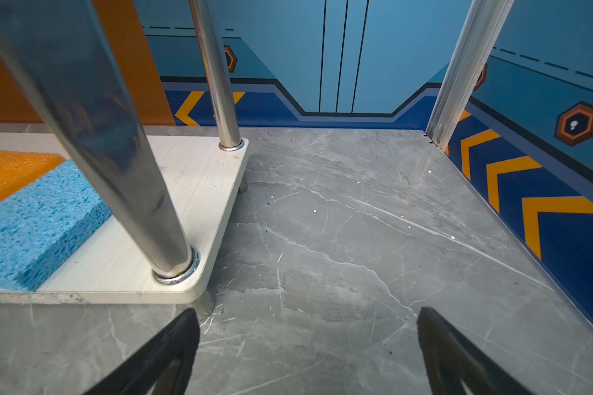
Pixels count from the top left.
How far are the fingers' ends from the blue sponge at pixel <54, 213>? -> 20.6cm
